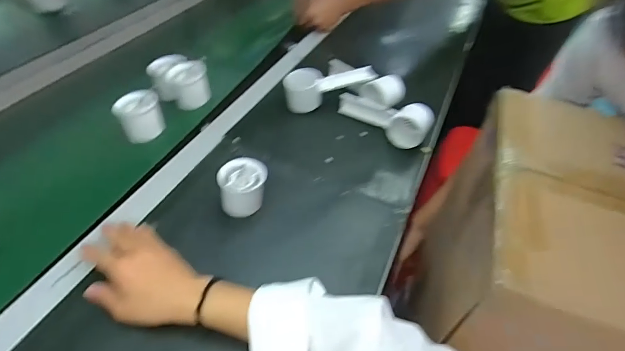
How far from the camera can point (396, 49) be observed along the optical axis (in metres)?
1.296

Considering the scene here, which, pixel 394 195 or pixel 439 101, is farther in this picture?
pixel 439 101

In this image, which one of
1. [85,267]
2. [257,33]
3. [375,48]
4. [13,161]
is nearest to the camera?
[85,267]

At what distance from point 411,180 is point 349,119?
0.169m

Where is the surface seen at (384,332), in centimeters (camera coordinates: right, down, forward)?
(6.3, 13.9, 34.4)

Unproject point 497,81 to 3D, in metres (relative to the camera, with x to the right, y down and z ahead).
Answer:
(0.578, -0.296, 1.222)

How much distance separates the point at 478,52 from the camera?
1.277 m

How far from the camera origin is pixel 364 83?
0.687 m

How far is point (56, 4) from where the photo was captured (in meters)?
0.878

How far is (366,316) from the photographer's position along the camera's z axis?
0.356 metres

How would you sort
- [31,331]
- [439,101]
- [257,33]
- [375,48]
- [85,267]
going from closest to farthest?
[31,331] → [85,267] → [439,101] → [375,48] → [257,33]

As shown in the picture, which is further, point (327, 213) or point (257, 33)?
point (257, 33)

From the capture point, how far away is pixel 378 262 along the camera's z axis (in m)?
0.508

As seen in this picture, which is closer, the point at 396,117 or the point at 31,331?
the point at 31,331

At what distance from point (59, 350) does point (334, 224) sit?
1.116 feet

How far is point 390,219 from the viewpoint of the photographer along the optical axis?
0.548 metres

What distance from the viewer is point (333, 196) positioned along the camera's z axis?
574 mm

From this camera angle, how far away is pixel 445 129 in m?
1.305

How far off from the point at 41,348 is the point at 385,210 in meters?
0.425

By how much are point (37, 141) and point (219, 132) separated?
295 mm

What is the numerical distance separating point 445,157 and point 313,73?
581 millimetres

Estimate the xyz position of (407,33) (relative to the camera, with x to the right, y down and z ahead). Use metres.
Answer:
(0.319, -0.478, 1.316)

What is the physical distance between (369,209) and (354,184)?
0.048 m
